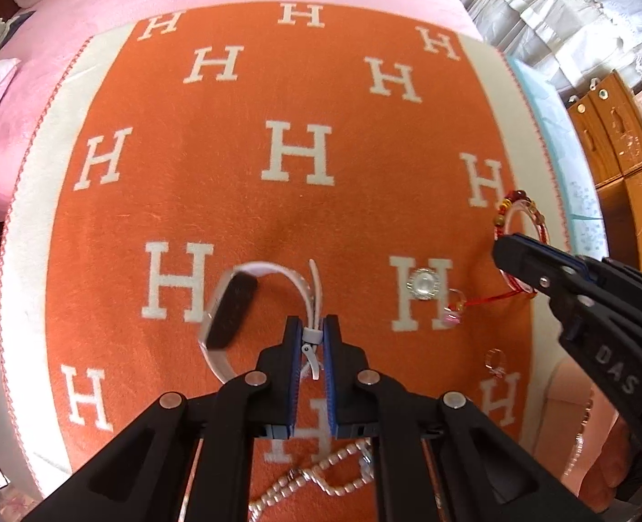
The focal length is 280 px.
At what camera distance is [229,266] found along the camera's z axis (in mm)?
155

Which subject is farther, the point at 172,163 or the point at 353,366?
the point at 172,163

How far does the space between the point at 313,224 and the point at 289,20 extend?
0.212 m

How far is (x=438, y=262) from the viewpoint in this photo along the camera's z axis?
6.82 inches

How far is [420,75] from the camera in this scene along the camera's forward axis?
0.661ft

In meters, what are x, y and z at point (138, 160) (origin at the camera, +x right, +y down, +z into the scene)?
(-0.127, -0.069, 0.156)

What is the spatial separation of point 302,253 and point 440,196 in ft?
0.347

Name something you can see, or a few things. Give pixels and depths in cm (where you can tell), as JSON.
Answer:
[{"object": "white smartwatch", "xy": [229, 311], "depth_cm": 13.7}, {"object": "orange blanket", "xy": [302, 207], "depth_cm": 16.6}, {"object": "clear bangle", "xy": [525, 216]}, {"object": "peach-coloured case", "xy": [584, 434]}, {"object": "round rhinestone brooch", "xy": [423, 283], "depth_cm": 16.9}, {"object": "pearl necklace", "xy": [321, 466]}]

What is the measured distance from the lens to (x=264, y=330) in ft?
0.499

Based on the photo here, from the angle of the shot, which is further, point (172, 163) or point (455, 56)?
point (455, 56)

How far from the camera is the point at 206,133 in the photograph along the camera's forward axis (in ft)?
0.543

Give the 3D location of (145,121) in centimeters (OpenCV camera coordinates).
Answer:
(-13.2, -10.4, 16.1)

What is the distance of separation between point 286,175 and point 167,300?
10.6 centimetres

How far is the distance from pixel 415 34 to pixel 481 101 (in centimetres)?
10.3

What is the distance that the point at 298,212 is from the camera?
0.543 feet

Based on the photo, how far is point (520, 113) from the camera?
219mm

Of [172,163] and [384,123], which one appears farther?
[384,123]

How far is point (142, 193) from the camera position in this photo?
0.503 ft
